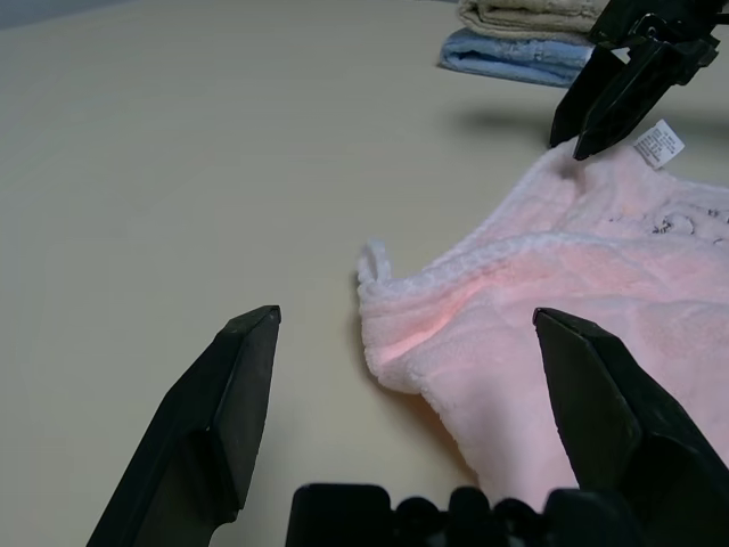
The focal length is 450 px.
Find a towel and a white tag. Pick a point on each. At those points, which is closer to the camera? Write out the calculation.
Towel: at (535, 62), depth ≈ 46.5 cm
White tag: at (658, 145), depth ≈ 31.8 cm
Comparison: 31.8 < 46.5
Answer: white tag
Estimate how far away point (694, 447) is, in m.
0.070
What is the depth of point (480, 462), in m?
0.168
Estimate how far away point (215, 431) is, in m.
0.075
